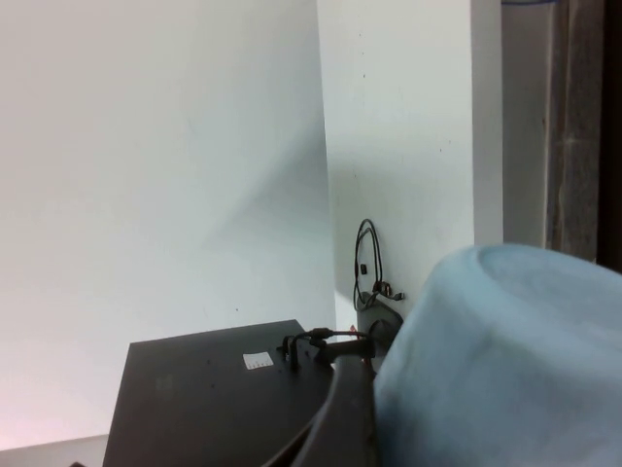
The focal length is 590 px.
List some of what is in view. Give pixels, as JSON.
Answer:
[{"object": "cup", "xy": [497, 360]}]

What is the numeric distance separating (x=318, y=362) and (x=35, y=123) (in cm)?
76.7

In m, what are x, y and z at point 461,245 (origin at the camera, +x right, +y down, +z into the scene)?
(0.173, 0.006, 0.646)

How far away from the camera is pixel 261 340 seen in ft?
3.469

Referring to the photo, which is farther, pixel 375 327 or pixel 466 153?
pixel 375 327

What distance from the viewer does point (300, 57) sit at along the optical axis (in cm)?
129.1

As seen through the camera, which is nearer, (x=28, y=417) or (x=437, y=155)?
(x=437, y=155)

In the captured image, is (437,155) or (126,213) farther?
(126,213)

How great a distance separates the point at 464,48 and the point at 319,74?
0.744 meters

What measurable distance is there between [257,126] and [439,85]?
702 mm

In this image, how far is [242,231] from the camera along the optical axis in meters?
1.357

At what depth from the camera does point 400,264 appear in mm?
836

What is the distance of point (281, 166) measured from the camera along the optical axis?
134.0 centimetres

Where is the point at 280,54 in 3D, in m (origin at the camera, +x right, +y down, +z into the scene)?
(-0.051, -0.402, 1.279)

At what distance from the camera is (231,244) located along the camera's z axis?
4.466 feet

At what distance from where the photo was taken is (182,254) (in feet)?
4.399

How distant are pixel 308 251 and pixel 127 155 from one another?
0.465m

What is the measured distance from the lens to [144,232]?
1.308 metres
